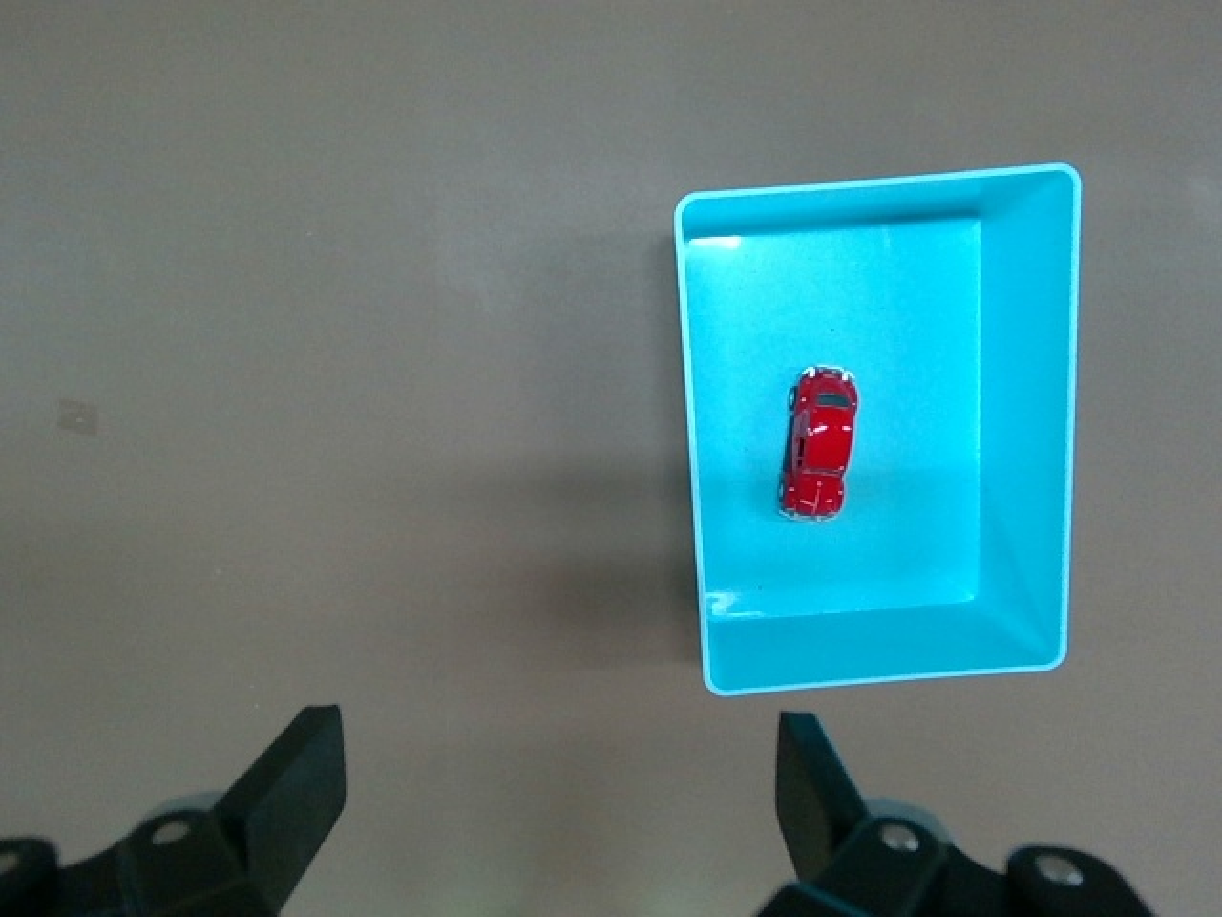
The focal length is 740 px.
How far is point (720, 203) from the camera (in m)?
0.451
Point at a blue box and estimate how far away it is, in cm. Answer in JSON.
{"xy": [930, 285], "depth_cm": 53.8}
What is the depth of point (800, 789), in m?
0.126
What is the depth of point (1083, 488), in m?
0.564
